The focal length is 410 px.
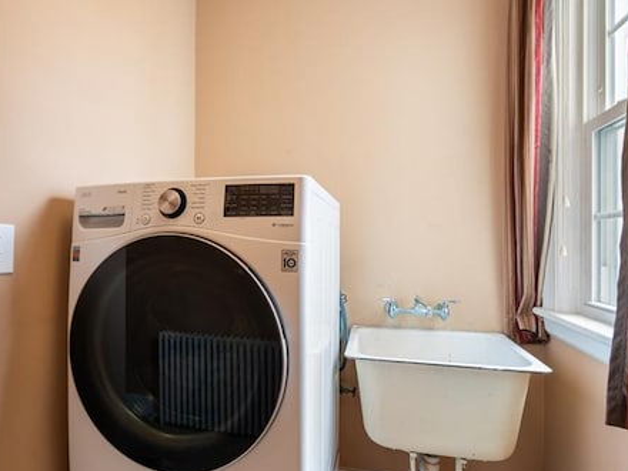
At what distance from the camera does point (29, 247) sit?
0.96 m

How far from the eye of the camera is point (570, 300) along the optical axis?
1633mm

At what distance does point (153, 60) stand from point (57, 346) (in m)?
1.20

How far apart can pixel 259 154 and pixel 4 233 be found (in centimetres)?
126

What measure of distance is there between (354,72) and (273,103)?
408mm

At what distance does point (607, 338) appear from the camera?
1202 millimetres

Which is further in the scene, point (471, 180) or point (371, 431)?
point (471, 180)

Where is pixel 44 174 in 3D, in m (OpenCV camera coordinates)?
(-0.74, -0.17, 1.02)

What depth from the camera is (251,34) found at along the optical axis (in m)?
2.03

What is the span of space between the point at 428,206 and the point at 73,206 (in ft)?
4.66

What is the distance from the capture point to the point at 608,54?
152cm

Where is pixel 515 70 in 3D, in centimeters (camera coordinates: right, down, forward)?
(77, -64, 170)

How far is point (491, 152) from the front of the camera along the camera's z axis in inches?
72.6

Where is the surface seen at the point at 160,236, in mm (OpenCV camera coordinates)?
(-377, 1, 947)

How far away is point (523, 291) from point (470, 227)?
327mm

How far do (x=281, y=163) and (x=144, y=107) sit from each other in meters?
0.69

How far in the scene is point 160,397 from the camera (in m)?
0.97

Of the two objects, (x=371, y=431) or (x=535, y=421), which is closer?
(x=371, y=431)

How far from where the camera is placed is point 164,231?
3.10 feet

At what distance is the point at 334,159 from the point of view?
193 centimetres

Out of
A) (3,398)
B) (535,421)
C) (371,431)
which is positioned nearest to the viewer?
(3,398)

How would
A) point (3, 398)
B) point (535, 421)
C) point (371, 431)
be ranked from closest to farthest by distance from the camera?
point (3, 398) < point (371, 431) < point (535, 421)
